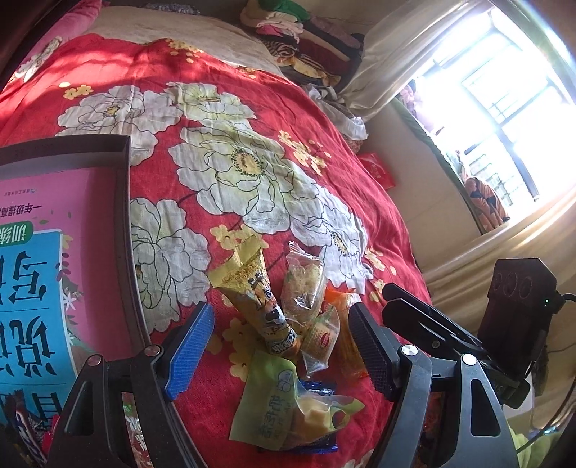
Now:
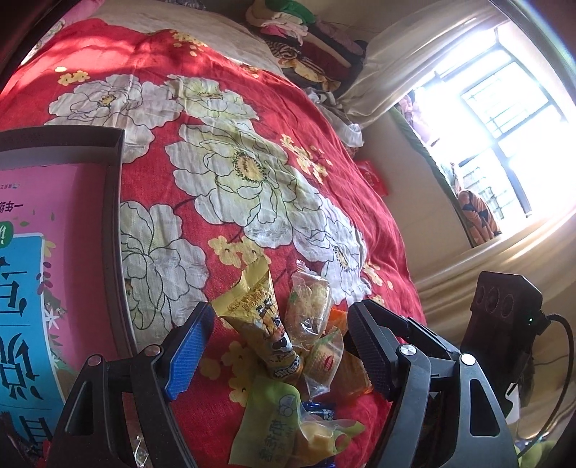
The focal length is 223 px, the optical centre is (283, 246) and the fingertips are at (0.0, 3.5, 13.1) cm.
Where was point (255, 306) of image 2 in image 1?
[247, 279]
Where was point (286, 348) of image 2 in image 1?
[279, 320]
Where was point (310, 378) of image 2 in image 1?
[307, 355]
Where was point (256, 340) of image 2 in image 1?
[250, 311]
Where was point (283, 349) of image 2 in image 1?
[276, 321]
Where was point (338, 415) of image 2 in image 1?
[337, 393]
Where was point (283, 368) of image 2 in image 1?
[279, 342]
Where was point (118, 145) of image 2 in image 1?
[125, 150]
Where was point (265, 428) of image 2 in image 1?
[264, 404]
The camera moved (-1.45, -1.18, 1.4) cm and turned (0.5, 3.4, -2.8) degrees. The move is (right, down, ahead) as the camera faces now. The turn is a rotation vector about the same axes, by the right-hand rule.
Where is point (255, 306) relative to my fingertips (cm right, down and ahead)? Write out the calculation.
In image 1: (247, 279)
Lens distortion: small
Without the rotation = (247, 279) rotated by (-0.5, -3.4, 2.8) degrees = (232, 279)
Parallax in y = 279 - 306 = -27 px
Pixels from centre = 279 - 246 = 33 px
Depth = (focal length * move down - pixels from centre * move ahead) / parallax = (223 * (-1.18) - 33 * 1.4) / (-27) = (-263.14 - 46.2) / (-27) = -309.34 / (-27) = 11.5 cm
Right of the camera ~ -1.5 cm
Down from the camera ~ 3.2 cm
Offset = (right, down, depth) - fingertips = (-1.5, 3.2, 11.5) - (0.0, 3.5, 13.1) = (-1.5, -0.3, -1.6) cm
Would closing now pinch that exact spot? yes
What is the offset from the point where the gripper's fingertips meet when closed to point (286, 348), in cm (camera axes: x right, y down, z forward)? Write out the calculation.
In image 1: (279, 320)
Lens distortion: too large to triangulate
Depth by eye ~ 11.9 cm
Right of the camera ~ 0.2 cm
Down from the camera ~ 5.9 cm
Offset = (right, down, depth) - fingertips = (0.2, 5.9, 11.9) - (0.0, 3.5, 13.1) = (0.2, 2.4, -1.2) cm
Would closing now pinch that exact spot? no
